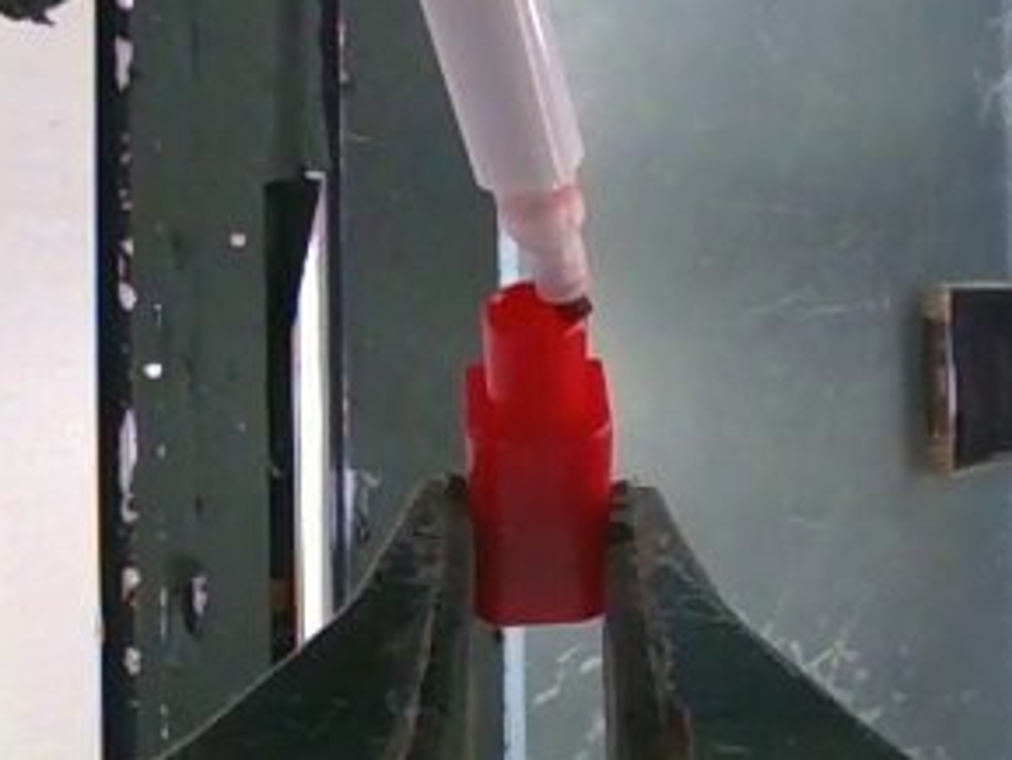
Operator: I want to know how far the red cap is from the camera. (Unit: m) No need to be exact. Number only.
Robot: 0.13
